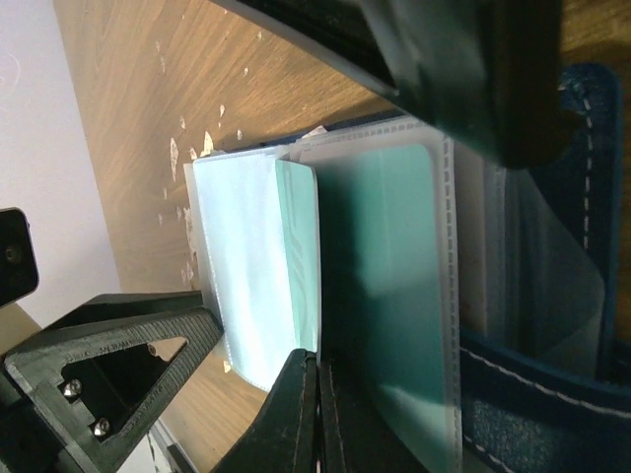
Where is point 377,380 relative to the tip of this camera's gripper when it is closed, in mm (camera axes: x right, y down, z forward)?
(15, 4, 3)

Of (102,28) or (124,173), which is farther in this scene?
(124,173)

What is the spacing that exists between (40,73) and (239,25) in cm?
61.5

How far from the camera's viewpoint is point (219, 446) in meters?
0.28

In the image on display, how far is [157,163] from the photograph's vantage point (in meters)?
0.26

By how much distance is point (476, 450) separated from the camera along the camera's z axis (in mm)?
82

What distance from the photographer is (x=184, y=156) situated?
213 millimetres

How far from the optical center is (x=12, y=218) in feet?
0.59

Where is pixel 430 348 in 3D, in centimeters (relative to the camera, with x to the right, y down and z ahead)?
(2.5, 2.4, 8.5)

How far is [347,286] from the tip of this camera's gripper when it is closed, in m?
0.02

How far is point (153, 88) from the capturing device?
237 millimetres

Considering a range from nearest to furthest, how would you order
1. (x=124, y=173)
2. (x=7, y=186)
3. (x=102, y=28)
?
(x=102, y=28) < (x=124, y=173) < (x=7, y=186)

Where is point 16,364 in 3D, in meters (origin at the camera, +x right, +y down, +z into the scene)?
(-0.118, 0.050, 0.150)

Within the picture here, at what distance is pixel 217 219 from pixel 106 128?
1.046ft

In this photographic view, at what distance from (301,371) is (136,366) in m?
0.14

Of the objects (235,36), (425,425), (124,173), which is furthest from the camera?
(124,173)

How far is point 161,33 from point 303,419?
0.21 metres

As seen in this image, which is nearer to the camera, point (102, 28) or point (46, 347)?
point (46, 347)

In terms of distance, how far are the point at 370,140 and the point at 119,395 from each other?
162mm

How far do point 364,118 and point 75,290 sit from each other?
0.63 m

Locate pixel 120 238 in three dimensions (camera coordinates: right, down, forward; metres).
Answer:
(-0.242, 0.001, 0.473)

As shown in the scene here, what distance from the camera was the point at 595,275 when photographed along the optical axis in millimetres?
62

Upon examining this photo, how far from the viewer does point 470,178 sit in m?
0.07

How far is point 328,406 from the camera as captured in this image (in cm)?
6.8

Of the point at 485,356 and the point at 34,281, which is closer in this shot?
the point at 485,356

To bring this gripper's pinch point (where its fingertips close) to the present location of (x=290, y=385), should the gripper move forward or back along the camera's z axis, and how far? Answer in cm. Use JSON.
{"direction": "back", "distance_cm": 2.3}

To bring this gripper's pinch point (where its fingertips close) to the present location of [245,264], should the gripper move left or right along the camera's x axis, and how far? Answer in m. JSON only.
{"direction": "left", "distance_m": 0.029}
